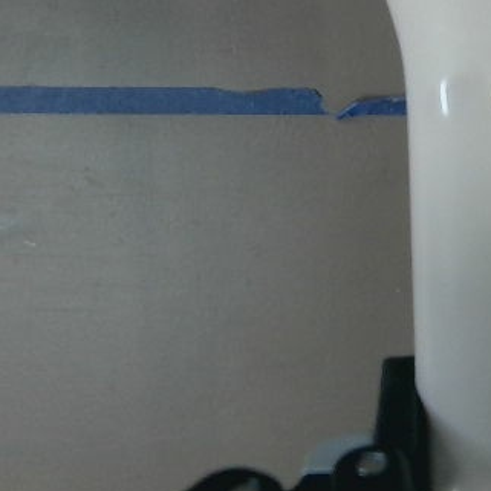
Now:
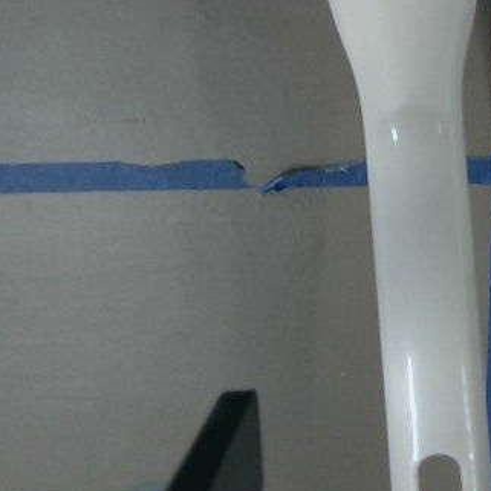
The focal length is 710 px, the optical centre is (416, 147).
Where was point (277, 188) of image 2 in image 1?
[350, 115]
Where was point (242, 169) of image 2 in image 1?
[320, 96]
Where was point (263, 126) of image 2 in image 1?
[341, 58]
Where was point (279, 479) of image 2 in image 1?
[335, 390]
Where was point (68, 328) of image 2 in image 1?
[156, 240]
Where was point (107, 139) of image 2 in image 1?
[205, 67]
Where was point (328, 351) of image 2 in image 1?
[386, 268]
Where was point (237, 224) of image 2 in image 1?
[313, 147]
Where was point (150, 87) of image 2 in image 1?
[246, 21]
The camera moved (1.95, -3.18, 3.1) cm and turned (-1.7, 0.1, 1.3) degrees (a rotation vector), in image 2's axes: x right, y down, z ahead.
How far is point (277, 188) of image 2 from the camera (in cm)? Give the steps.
Same point in image 1: (350, 115)
Lens distortion: small
Corrected for the turn = (350, 115) rotated by (1.7, -0.1, -1.3) degrees = (348, 95)
Disparity in y = 95 − 188 = -93 px
Pixels from centre = 95 − 147 = -52 px
Depth = (focal length × move down − pixels from centre × move ahead) ÷ disparity = (710 × (-3.18) − (-52) × 3.1) ÷ (-93) = (-2257.8 − (-161.2)) ÷ (-93) = -2096.6 ÷ (-93) = 22.5 cm
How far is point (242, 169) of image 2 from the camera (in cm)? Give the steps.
Same point in image 1: (320, 96)
Lens distortion: small
Corrected for the turn = (320, 96) rotated by (1.7, -0.1, -1.3) degrees = (317, 77)
Disparity in y = 77 − 169 = -92 px
Pixels from centre = 77 − 147 = -70 px
Depth = (focal length × move down − pixels from centre × move ahead) ÷ disparity = (710 × (-3.18) − (-70) × 3.1) ÷ (-92) = (-2257.8 − (-217)) ÷ (-92) = -2040.8 ÷ (-92) = 22.2 cm
